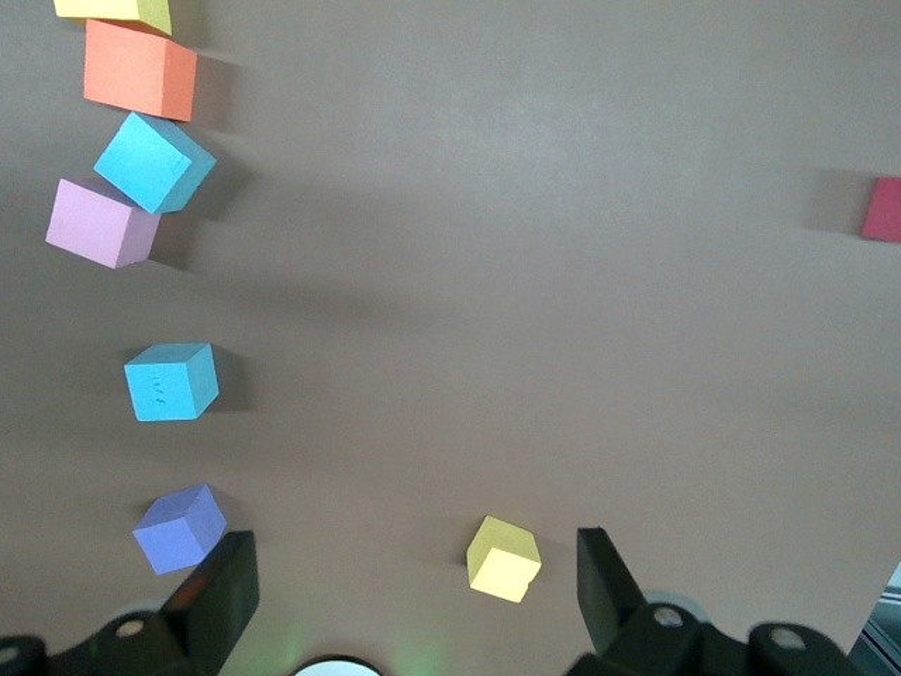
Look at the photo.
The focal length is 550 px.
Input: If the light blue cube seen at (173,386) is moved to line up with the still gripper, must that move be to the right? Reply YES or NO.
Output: YES
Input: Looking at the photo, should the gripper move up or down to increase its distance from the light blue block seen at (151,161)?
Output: down
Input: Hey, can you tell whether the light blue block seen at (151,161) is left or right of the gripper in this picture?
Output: left
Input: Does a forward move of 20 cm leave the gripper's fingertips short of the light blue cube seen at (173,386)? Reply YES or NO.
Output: YES
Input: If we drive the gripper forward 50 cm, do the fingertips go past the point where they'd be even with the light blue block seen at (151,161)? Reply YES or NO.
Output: YES
